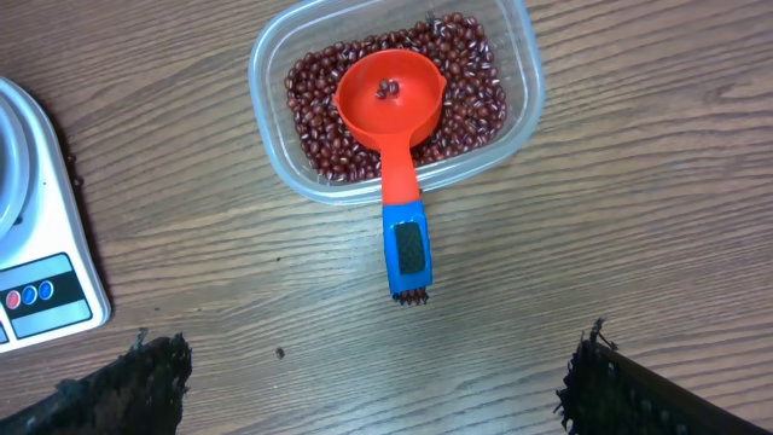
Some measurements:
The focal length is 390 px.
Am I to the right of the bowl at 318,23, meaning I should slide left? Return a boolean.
true
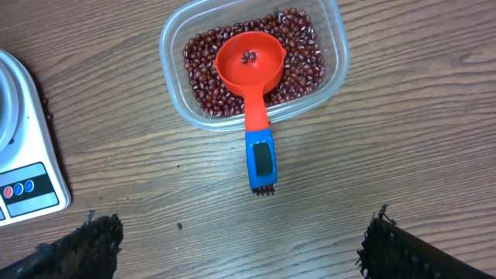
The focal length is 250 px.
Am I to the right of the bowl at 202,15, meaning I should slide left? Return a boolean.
true
